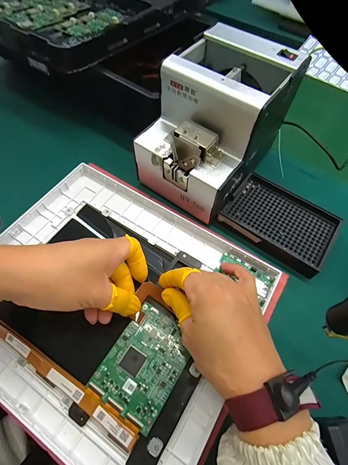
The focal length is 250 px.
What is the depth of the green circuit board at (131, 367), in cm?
24.8
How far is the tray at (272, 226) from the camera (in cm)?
33.8
